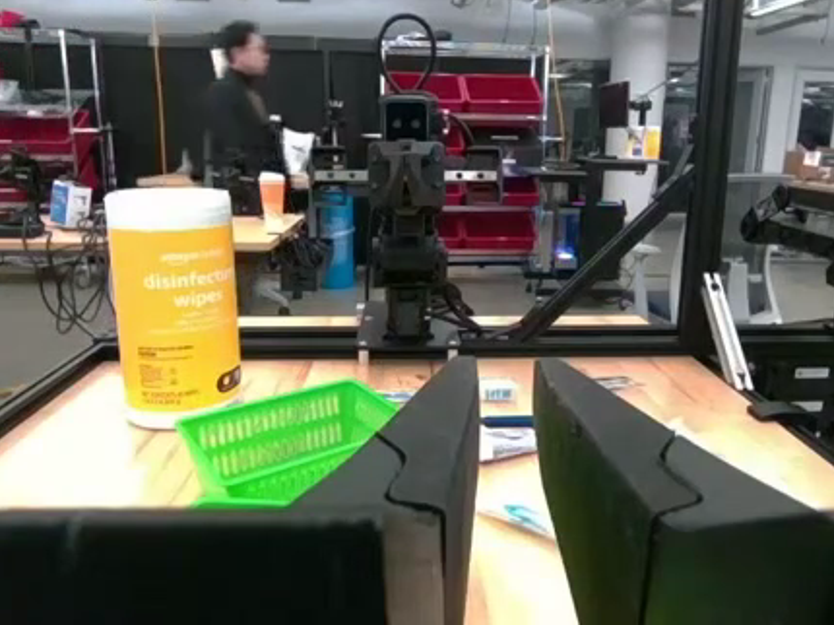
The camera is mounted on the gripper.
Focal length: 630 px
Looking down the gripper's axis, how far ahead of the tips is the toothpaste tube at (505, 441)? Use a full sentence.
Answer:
In the pointing direction, the distance still to close between the jaws and the toothpaste tube at (505, 441) is 14.3 inches.
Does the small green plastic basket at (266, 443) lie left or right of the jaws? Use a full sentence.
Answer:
In this image, the small green plastic basket at (266, 443) sits on the gripper's left.
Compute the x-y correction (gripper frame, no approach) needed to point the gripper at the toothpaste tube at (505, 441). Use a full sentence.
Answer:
To line the gripper up with the toothpaste tube at (505, 441) in its own frame, it should move 1.4 inches right and 10.1 inches down.
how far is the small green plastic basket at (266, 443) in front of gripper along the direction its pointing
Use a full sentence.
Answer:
Looking down the gripper's axis, the fingertips are behind the small green plastic basket at (266, 443) by 12.2 inches.
